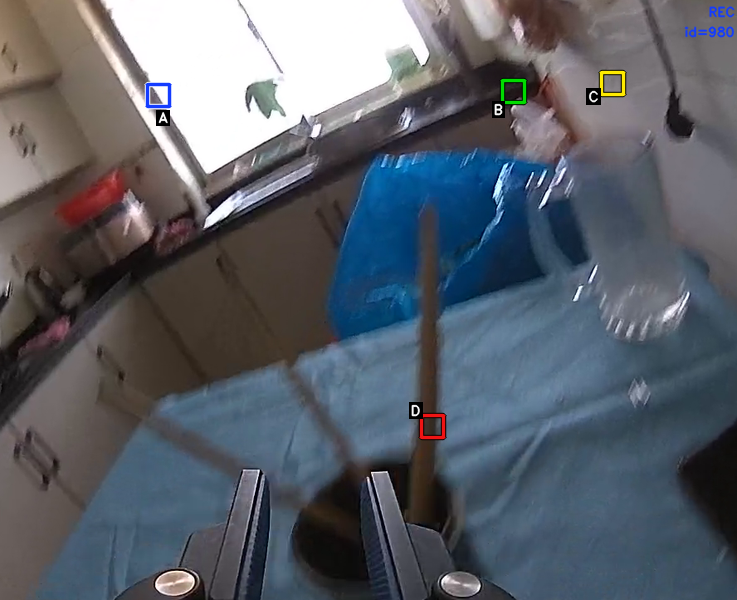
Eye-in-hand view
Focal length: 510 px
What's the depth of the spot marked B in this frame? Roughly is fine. Approx. 4 feet.
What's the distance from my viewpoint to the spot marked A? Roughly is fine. Approx. 7 feet.
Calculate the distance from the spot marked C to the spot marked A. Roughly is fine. Approx. 6 feet.
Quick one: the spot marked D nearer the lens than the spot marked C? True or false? True.
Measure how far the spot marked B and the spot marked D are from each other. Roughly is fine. Approx. 4 feet.
